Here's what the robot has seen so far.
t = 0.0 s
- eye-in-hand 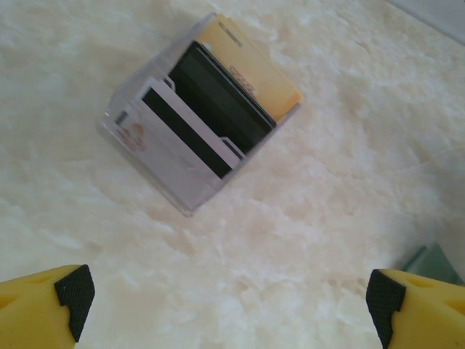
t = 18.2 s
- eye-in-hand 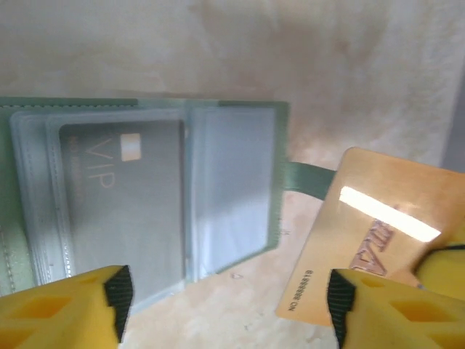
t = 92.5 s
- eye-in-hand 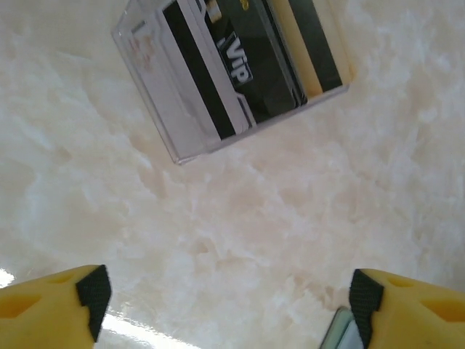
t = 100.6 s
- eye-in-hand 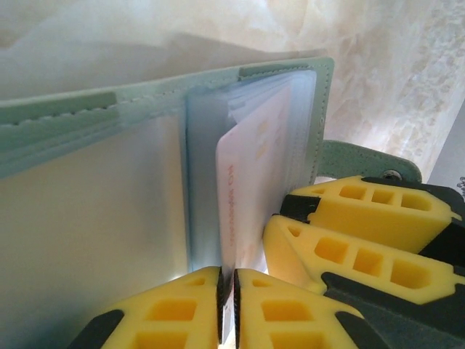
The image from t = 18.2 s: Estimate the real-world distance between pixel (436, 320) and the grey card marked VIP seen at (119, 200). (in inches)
I'd say 4.5 in.

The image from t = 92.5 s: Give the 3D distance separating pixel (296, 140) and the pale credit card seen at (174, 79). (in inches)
Looks like 4.5 in.

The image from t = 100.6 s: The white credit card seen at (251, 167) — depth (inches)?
Somewhere near 3.7 in.

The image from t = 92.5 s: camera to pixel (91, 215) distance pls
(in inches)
That's 8.0 in.

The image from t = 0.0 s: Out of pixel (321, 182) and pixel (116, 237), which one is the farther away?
That would be pixel (321, 182).

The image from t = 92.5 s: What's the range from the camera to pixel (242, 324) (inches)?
Depth: 9.6 in.

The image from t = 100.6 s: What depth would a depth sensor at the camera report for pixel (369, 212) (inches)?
4.5 in, roughly.

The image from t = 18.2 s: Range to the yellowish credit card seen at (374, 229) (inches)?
The depth is 4.4 in.

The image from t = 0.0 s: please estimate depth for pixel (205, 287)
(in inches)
9.0 in, roughly.

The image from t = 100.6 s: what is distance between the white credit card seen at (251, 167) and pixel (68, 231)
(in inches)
The distance is about 2.2 in.

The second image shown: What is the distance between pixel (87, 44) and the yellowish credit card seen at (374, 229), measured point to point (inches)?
Roughly 5.2 in in a straight line.

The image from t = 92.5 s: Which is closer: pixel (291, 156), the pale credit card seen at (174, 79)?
It's the pale credit card seen at (174, 79).

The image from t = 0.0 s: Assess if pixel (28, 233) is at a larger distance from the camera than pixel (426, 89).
No.

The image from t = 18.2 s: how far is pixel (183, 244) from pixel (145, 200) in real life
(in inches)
About 1.4 in.

